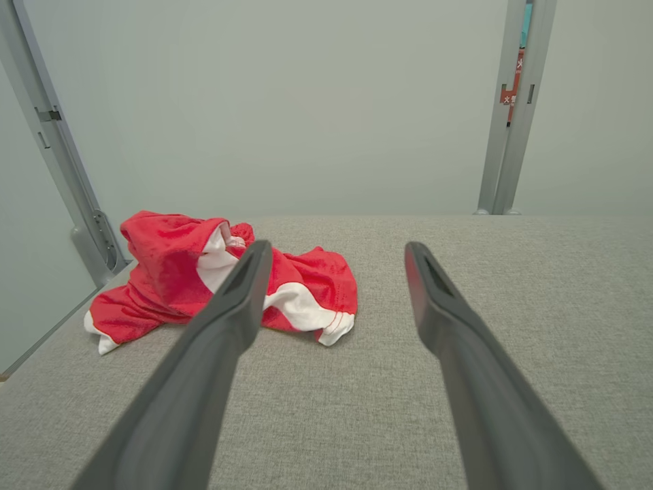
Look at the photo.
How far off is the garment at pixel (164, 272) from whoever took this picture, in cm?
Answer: 26.3
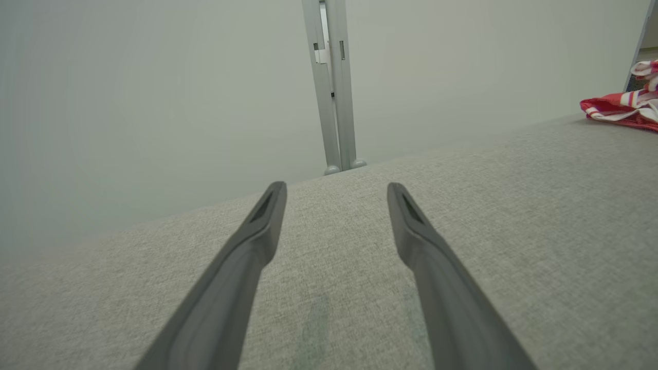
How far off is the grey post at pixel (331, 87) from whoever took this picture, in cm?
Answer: 53.1
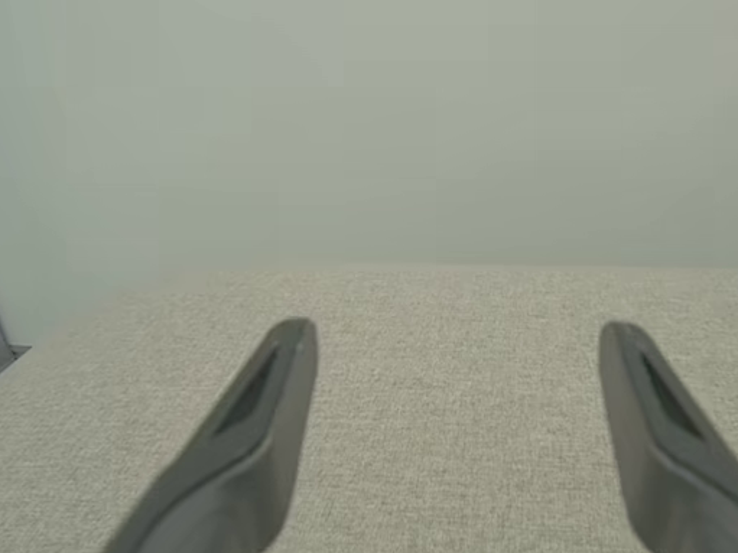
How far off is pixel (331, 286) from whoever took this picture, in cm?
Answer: 44.9
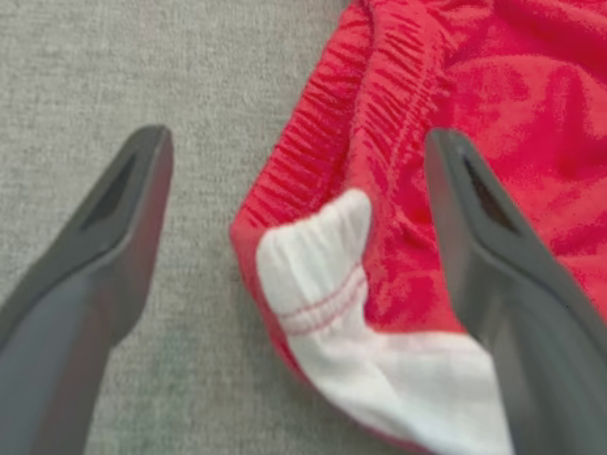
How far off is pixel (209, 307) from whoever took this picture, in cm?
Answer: 14.9
